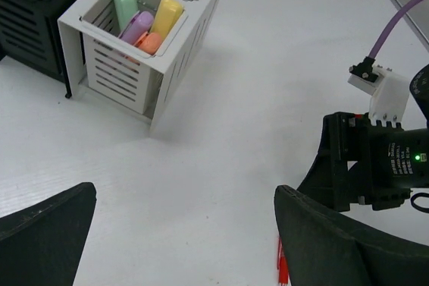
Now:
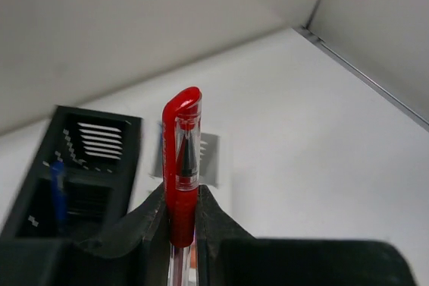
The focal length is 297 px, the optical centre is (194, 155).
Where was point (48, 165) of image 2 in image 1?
out of view
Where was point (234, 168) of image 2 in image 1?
[232, 45]
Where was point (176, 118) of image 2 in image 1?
moved
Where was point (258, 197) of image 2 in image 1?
[246, 77]
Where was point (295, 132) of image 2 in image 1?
[312, 41]
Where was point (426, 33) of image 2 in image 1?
out of view
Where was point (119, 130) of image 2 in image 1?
out of view
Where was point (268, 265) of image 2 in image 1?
on the gripper
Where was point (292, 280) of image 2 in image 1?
on the gripper
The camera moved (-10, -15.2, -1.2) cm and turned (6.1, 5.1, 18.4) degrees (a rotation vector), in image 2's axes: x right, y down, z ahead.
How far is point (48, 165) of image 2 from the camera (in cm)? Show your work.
In image 1: out of view, so can't triangulate
Depth ≈ 31.6 cm
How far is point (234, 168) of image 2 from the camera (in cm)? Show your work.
In image 1: (232, 45)
Lens distortion: small
With the camera's turn undone = (232, 45) rotated by (-6.1, -5.1, -18.4) degrees = (175, 78)
Disparity in y = 78 - 168 = -90 px
Pixels from centre = 78 - 155 = -77 px
Depth = (focal length * move down - pixels from centre * move ahead) / disparity = (297 * (-15.2) - (-77) * (-1.2)) / (-90) = (-4514.4 - 92.4) / (-90) = -4606.8 / (-90) = 51.2 cm
